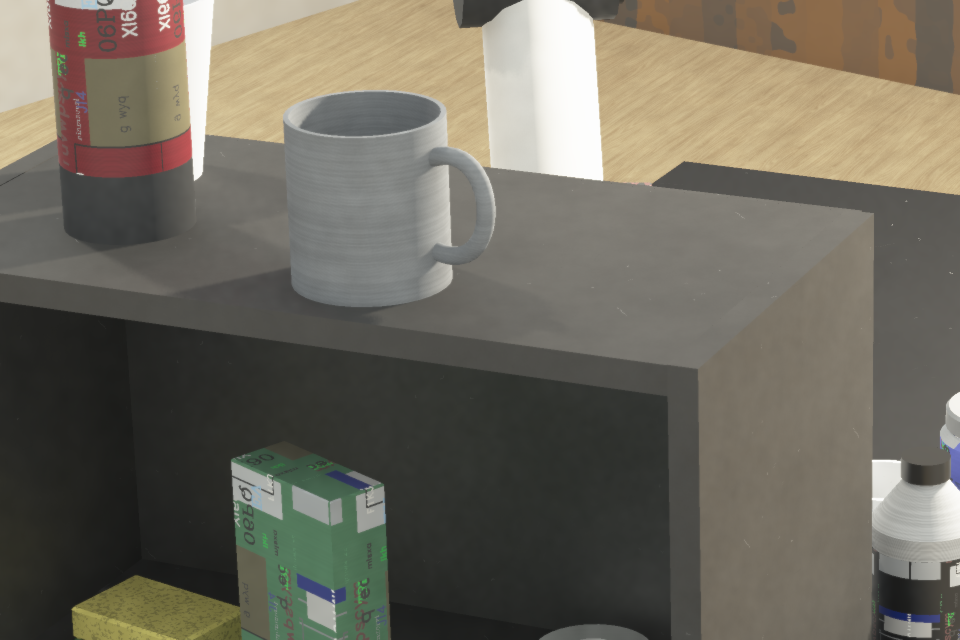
Tell me which of the surface at <891, 452> and the surface at <262, 294> is more distant from the lens.
Answer: The surface at <891, 452>
From this vantage point, how far off is the bottle at <917, 552>? A rough figure will do.
Answer: 2.2m
Estimate the distance from the camera to the mug at <375, 198>. A rough figure will do.
Answer: 1.9m
From the bottle at <917, 552>, how far is the mug at <375, 198>? A rough figure will do.
Answer: 0.4m
